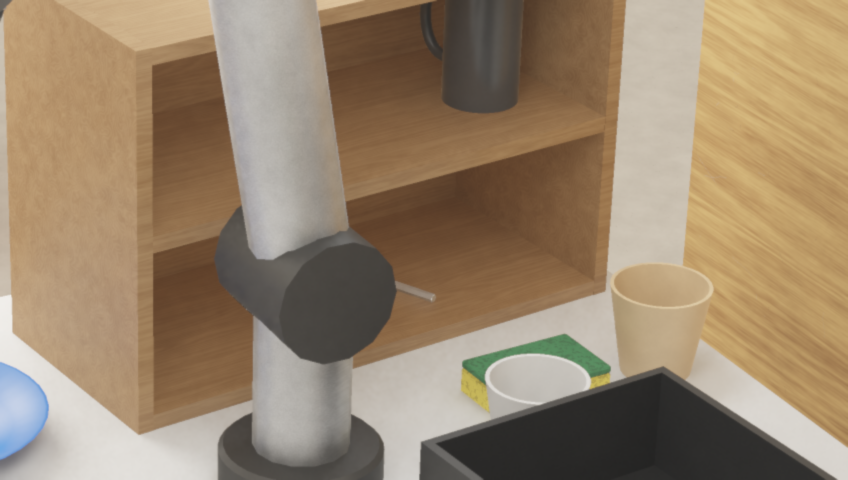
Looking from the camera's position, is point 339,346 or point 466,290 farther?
point 466,290

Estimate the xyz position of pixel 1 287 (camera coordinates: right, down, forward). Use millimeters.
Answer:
(-629, 71, 4335)

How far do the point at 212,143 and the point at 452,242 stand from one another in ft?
0.967

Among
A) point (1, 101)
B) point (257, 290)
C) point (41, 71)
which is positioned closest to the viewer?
point (257, 290)

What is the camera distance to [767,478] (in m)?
2.134

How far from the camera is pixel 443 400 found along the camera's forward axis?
7.665ft

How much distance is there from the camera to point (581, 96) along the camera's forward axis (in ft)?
8.081

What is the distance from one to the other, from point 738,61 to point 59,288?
733 mm

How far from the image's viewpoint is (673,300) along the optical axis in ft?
7.890

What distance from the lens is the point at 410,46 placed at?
2.555 m

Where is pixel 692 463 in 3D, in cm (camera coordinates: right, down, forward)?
(20.3, 16.9, 220.7)

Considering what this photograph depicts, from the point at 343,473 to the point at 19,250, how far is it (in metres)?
0.378

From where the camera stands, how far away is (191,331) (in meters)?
2.398

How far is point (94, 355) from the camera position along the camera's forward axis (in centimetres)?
229.8

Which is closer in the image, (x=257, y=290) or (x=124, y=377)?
(x=257, y=290)

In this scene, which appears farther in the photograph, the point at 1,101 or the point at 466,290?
the point at 1,101

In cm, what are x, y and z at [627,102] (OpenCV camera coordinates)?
(35.3, -23.9, 505.8)

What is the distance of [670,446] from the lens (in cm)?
222.6

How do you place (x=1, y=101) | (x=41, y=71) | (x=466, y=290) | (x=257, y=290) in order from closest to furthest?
1. (x=257, y=290)
2. (x=41, y=71)
3. (x=466, y=290)
4. (x=1, y=101)

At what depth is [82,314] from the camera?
229.9 centimetres

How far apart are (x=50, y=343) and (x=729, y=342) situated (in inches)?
29.69

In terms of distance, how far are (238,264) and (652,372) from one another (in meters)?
0.332

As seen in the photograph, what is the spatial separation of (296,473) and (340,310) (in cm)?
13.9
